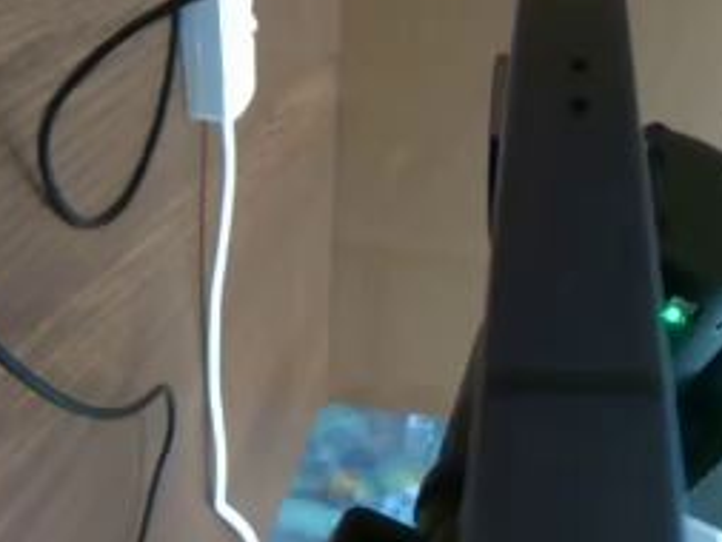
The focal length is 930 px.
The surface at (286, 520) from the surface at (318, 386), distance? No need to be exact.
The straight-line distance between the surface at (286, 520) and the surface at (318, 386) is 258 mm.

Which is the more faraway one, the surface at (41, 452) or the surface at (286, 520)?
Comparing the surface at (286, 520) and the surface at (41, 452), the more distant object is the surface at (286, 520).

Estimate the distance between the camera and the surface at (263, 152). No need to be exact.
Seen from the camera, the surface at (263, 152) lies at a depth of 739 mm.

How far from the camera would you say the surface at (29, 435) is? No need to be exact.
Relative to the camera, the surface at (29, 435) sits at a depth of 427 mm.

Do you think the surface at (263, 255) or the surface at (446, 141) is closer to the camera?
Weighing the surface at (263, 255) against the surface at (446, 141) for camera distance, the nearer is the surface at (263, 255).

From the camera, how far is the surface at (318, 386)? No need to be exact.
The distance between the lens and the surface at (318, 386) is 1094 mm.

